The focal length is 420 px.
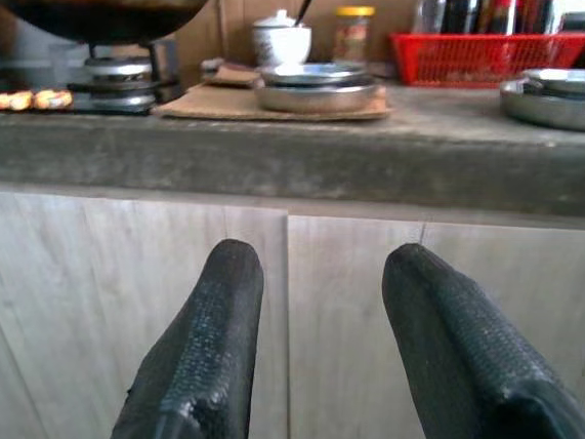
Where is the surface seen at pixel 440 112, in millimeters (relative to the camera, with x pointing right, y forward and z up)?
(187, 533, 136)

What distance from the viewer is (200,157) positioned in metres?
0.460

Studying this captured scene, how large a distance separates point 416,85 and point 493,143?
0.350 m

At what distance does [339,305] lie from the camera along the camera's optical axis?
1.706ft

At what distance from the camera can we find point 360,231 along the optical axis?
1.536 ft

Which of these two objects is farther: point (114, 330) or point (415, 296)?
point (114, 330)

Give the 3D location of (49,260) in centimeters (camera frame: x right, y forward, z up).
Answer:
(-33.9, 57.4, -5.7)

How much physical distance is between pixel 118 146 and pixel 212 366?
46.3 centimetres

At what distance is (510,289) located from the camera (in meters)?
0.474

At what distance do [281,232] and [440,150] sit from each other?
19.4 centimetres

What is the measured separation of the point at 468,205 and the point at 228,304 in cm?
41.6

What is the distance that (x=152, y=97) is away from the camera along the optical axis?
23.48 inches

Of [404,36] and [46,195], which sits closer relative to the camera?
[46,195]

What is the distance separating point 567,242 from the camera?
43.8 centimetres

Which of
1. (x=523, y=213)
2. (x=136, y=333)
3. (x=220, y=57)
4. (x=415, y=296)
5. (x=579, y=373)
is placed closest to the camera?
(x=415, y=296)

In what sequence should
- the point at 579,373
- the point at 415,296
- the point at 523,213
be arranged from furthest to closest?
the point at 579,373
the point at 523,213
the point at 415,296

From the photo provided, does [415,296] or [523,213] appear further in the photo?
[523,213]

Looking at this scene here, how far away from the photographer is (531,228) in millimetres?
437

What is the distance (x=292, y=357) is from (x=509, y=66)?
1.896ft

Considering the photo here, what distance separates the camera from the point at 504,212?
1.429ft

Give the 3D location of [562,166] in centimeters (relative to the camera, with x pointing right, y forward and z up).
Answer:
(26.1, 40.5, 5.1)

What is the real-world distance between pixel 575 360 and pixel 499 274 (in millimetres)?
158

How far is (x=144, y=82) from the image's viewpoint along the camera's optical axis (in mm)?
680
